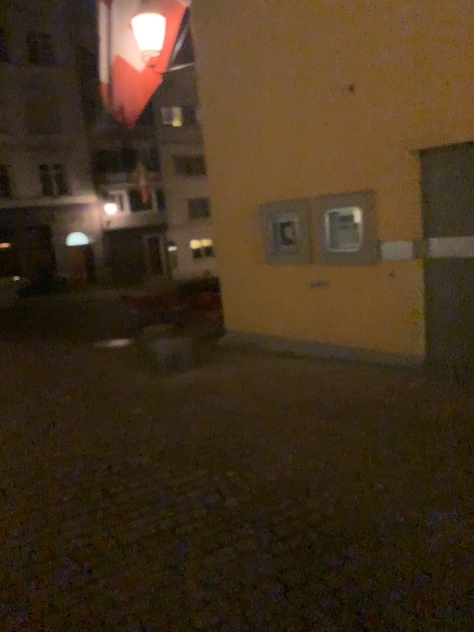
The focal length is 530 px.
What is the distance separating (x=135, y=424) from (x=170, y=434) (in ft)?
1.42

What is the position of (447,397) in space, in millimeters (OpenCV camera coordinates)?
(1695, 711, 4289)

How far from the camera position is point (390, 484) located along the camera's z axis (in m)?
3.06

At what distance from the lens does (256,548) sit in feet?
8.33

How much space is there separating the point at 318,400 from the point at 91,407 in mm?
2105

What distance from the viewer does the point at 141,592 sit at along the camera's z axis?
2285mm

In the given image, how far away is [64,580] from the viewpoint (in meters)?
2.42

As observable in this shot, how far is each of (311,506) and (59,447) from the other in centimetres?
213

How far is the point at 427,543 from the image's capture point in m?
2.47

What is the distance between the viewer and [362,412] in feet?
14.0

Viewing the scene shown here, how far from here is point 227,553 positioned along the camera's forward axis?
8.27ft

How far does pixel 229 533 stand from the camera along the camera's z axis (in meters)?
2.68

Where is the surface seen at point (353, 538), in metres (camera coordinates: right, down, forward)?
(0.56, 1.10, 2.56)

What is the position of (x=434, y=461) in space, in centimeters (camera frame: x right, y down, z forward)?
(122, 94, 328)

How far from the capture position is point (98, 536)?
109 inches

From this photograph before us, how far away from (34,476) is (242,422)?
1.58 metres
